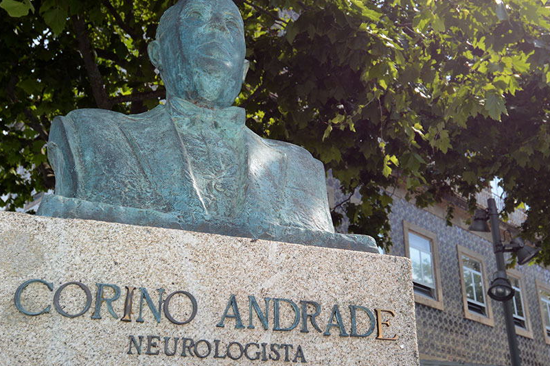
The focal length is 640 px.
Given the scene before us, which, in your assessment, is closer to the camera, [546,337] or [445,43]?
[445,43]

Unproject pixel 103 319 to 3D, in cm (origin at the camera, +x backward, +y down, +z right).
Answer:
(-197, 41, -51)

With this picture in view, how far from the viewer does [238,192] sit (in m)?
2.57

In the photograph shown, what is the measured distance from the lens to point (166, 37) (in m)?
2.83

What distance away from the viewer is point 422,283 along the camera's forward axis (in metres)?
14.2

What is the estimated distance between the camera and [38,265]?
6.48 ft

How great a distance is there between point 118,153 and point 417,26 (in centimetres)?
378

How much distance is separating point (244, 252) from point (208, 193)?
1.34 ft

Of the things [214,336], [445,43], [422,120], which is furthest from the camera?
[422,120]

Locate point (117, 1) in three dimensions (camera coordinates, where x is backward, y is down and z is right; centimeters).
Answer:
(-806, -227, -195)

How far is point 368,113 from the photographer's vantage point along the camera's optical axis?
19.1 ft

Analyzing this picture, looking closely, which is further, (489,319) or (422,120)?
(489,319)

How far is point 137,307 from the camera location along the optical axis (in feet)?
6.62

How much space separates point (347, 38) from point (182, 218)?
335 cm

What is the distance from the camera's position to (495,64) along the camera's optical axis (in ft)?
16.1

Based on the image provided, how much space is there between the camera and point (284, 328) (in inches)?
83.9

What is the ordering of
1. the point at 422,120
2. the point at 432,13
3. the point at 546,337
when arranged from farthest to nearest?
the point at 546,337 → the point at 422,120 → the point at 432,13

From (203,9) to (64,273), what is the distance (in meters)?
1.28

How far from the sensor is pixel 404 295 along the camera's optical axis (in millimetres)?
2343

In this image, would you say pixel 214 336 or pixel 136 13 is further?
pixel 136 13

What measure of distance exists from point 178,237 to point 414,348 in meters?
0.93

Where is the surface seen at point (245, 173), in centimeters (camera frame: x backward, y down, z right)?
(-262, -4, -12)

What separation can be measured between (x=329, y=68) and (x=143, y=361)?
4.28 metres
